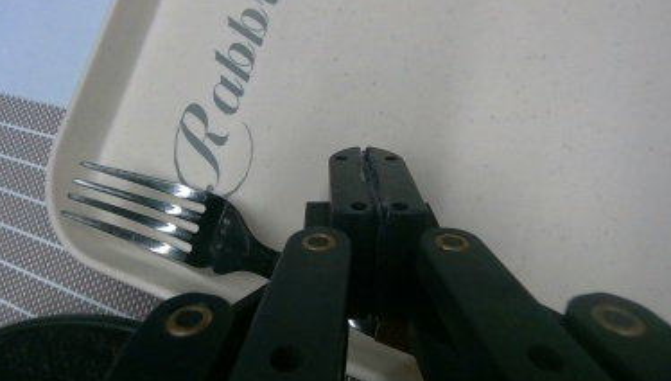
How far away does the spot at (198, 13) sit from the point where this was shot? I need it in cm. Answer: 14.4 centimetres
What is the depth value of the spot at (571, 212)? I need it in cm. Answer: 9.6 centimetres
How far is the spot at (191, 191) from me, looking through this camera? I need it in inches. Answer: 5.0 inches
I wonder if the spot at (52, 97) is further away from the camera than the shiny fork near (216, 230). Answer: Yes
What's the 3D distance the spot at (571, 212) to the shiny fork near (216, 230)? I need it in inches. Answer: 3.9 inches
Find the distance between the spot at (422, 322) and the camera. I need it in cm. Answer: 7.8 centimetres
